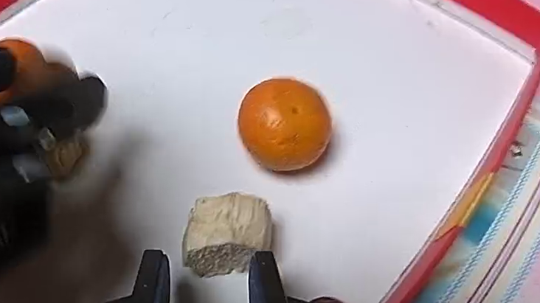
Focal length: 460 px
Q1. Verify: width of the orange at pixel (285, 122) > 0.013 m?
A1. Yes.

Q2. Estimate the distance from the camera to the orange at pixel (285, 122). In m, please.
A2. 0.146 m.

